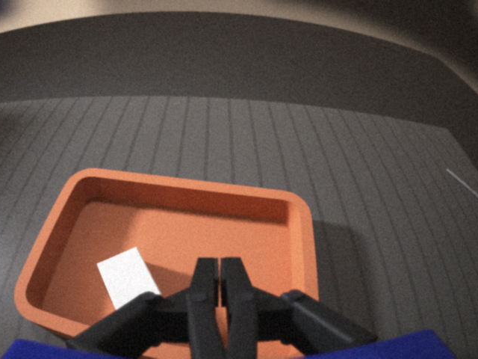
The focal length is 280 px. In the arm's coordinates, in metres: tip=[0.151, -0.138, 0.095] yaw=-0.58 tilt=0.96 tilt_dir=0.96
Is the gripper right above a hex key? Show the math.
Hex key: at (468, 188)
Where the gripper would land, going straight down: (211, 307)
Offset right in the picture ≈ 0.292 m
Offset up in the picture ≈ 0.097 m
Picture right, in the arm's axes = (cos(yaw), sin(yaw)) = (cos(-0.58), sin(-0.58)) = (0.836, -0.548)
Picture up, in the arm's axes = (-sin(yaw), cos(yaw)) = (0.548, 0.836)
Move = offset right × picture right + offset up × picture up = 0.292 × (0.836, -0.548) + 0.097 × (0.548, 0.836) = (0.297, -0.079) m
Goal = tip + move = (0.151, -0.138) + (0.297, -0.079) = (0.448, -0.217) m
Length of the move = √(0.297² + (-0.079)²) = 0.307 m
Lined up (within 0.02 m)? 0.307 ≥ 0.02, so no
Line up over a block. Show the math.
Block: at (127, 277)
Where the gripper would land, going straight down: (211, 307)
Offset right in the picture ≈ -0.047 m
Offset up in the picture ≈ 0.009 m
Picture right, in the arm's axes = (cos(yaw), sin(yaw)) = (cos(-0.58), sin(-0.58)) = (0.836, -0.548)
Picture up, in the arm's axes = (-sin(yaw), cos(yaw)) = (0.548, 0.836)
Move = offset right × picture right + offset up × picture up = -0.047 × (0.836, -0.548) + 0.009 × (0.548, 0.836) = (-0.034, 0.033) m
Goal = tip + move = (0.151, -0.138) + (-0.034, 0.033) = (0.117, -0.105) m
Length of the move = √((-0.034)² + 0.033²) = 0.047 m
Lined up already (within 0.02 m)? 0.047 ≥ 0.02, so no
